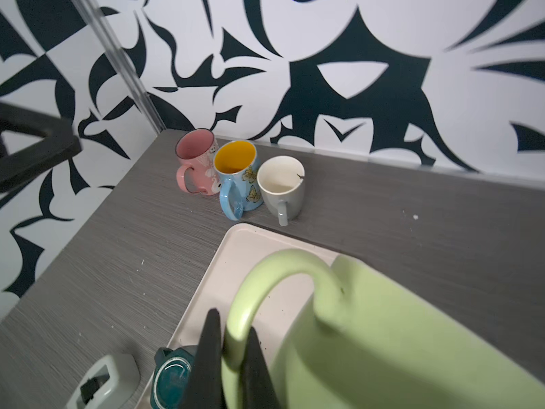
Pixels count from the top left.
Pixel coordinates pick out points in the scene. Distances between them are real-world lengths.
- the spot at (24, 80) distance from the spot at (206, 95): 15.4 in
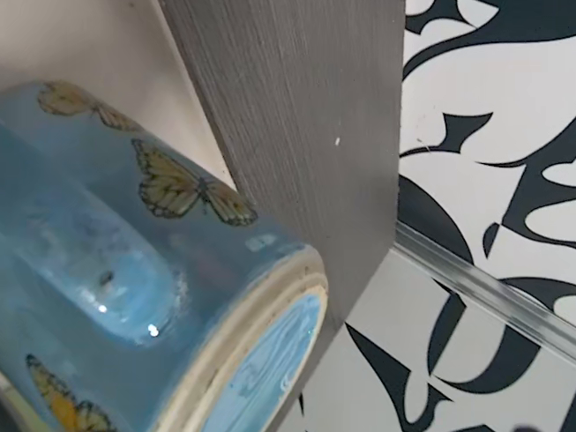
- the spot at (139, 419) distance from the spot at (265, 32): 8.5 in
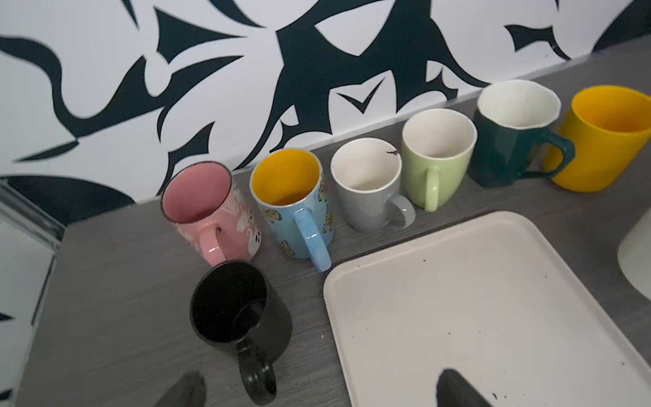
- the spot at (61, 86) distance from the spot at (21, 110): 2.6 in
